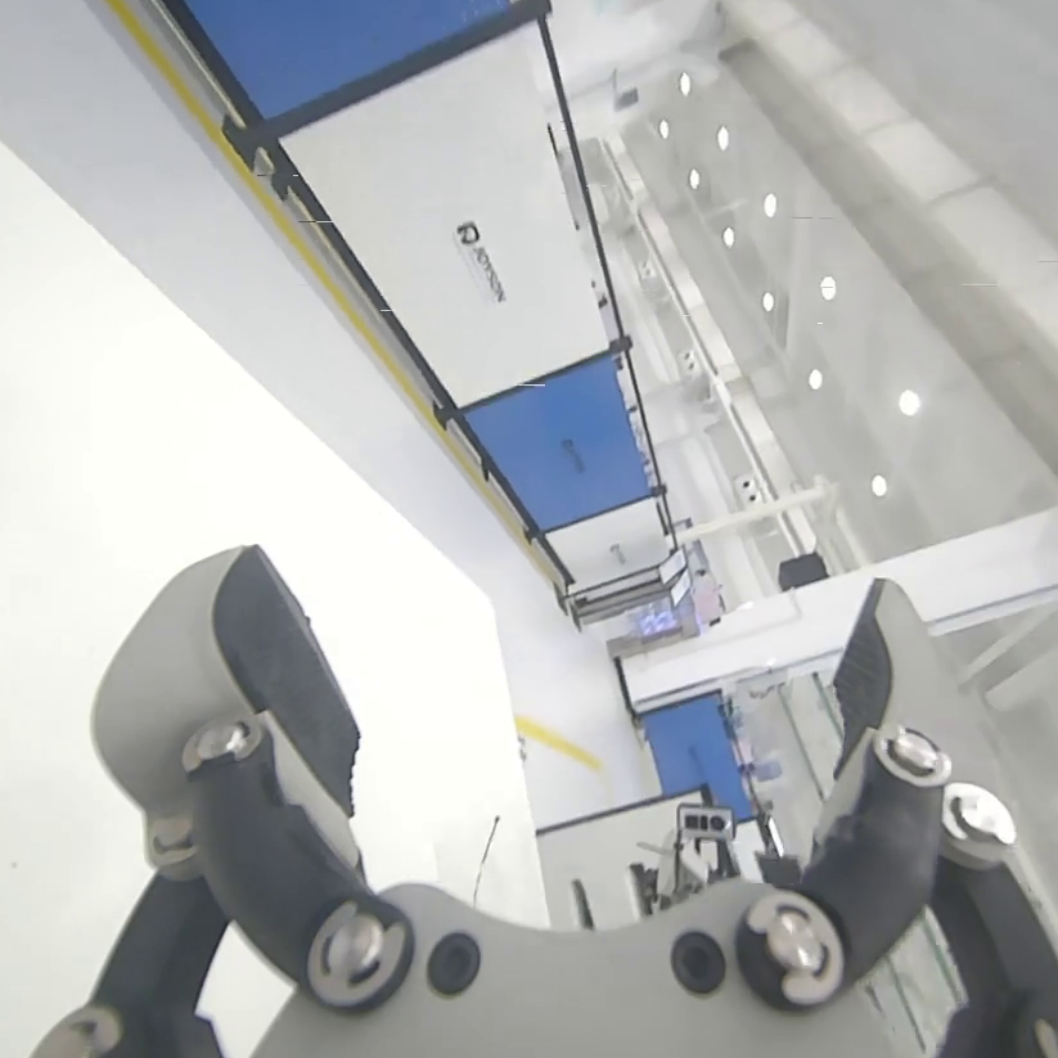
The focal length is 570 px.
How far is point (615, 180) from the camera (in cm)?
556.6
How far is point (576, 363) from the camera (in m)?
2.161
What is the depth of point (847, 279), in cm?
462.0
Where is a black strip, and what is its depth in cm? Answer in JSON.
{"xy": [526, 10], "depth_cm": 134.6}
